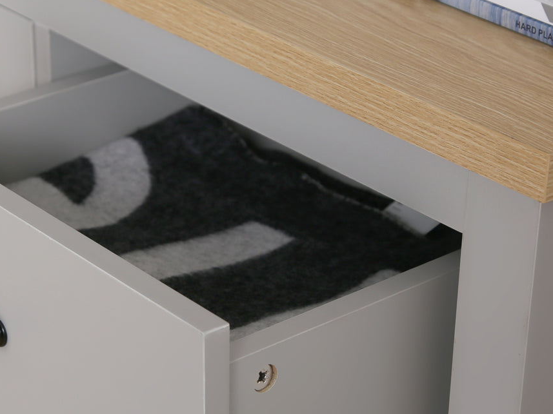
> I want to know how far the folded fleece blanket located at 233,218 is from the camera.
116 centimeters
